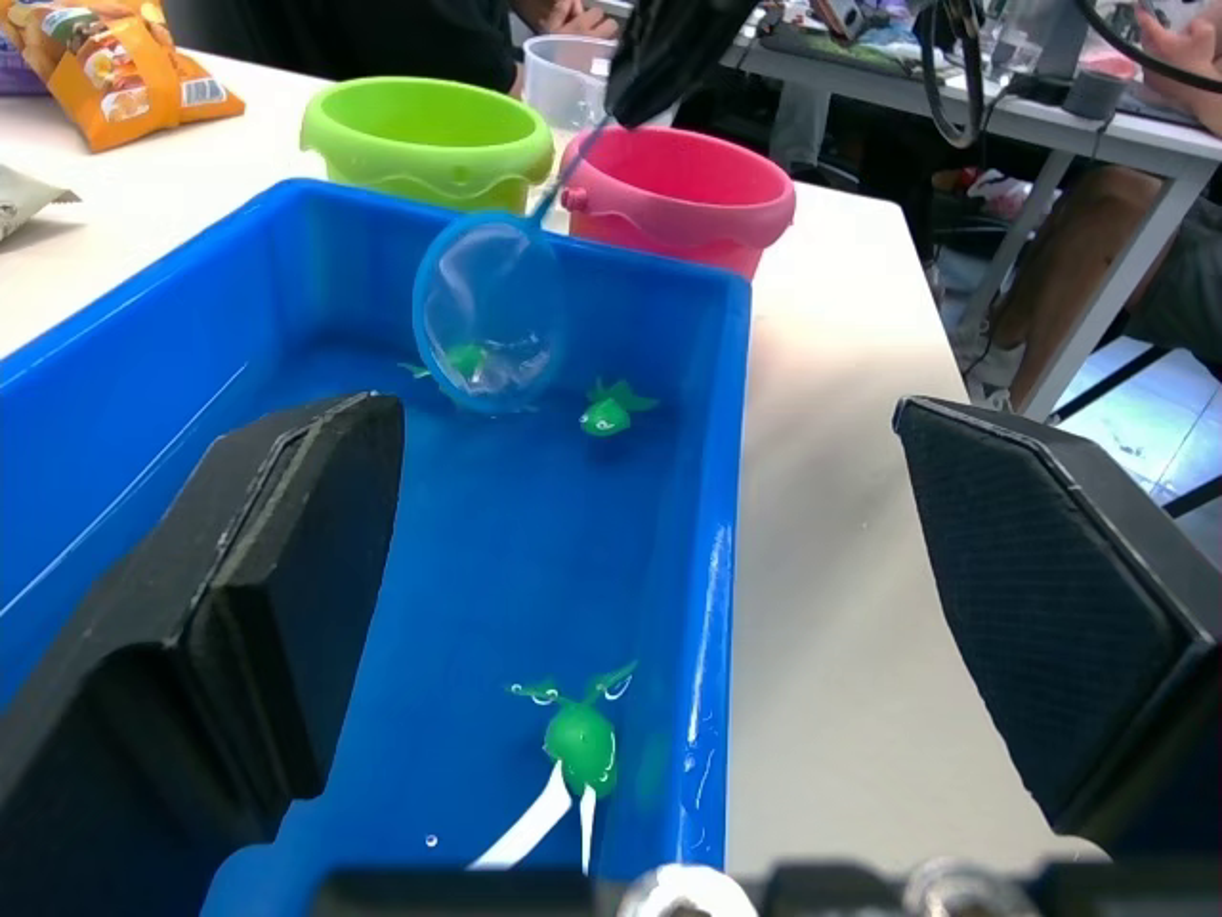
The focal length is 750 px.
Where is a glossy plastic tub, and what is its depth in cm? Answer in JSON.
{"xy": [566, 554], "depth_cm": 25.3}
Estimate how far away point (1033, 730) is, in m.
0.072
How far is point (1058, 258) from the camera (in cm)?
130.0
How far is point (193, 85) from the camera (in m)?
0.534
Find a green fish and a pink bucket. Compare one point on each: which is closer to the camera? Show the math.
Green fish: pixel (608, 415), depth ≈ 30.8 cm
Pink bucket: pixel (690, 170), depth ≈ 37.7 cm
Depths: 30.8 < 37.7
Closer: green fish
